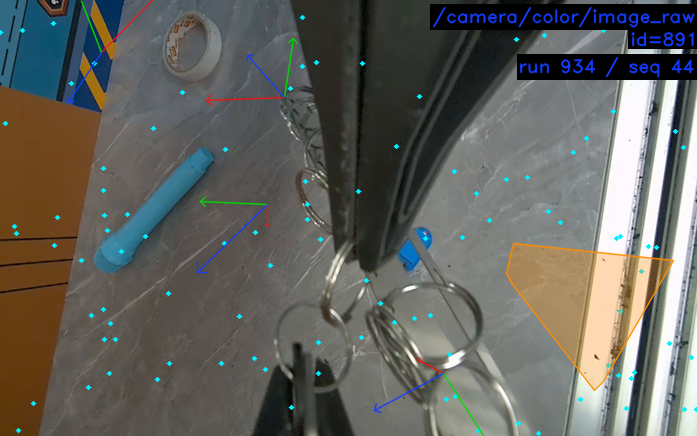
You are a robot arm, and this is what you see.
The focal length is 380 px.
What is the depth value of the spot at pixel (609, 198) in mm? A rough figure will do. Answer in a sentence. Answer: The camera is 377 millimetres from the spot at pixel (609, 198).
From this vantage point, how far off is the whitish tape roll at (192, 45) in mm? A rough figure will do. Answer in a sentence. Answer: The camera is 531 millimetres from the whitish tape roll at (192, 45).
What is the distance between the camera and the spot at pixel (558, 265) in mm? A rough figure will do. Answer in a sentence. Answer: I'd say 384 millimetres.
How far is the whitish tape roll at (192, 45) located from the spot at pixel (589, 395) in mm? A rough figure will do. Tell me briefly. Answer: Roughly 604 millimetres in a straight line.
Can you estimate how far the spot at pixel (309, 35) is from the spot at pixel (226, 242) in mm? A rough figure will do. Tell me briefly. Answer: 468 millimetres
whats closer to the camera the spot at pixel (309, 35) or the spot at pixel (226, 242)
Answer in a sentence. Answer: I'd say the spot at pixel (309, 35).
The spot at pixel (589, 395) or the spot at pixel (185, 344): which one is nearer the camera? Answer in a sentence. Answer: Pretty sure it's the spot at pixel (589, 395).
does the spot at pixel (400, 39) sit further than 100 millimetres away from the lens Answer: no
